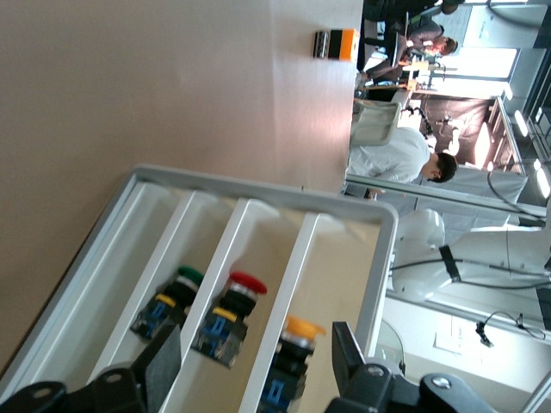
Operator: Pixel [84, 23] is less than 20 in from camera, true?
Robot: yes
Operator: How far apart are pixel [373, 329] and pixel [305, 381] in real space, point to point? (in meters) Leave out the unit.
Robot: 0.068
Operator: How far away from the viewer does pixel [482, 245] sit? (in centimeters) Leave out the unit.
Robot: 66.3
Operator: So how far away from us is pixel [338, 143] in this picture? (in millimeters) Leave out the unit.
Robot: 1320
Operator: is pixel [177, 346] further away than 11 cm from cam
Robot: yes
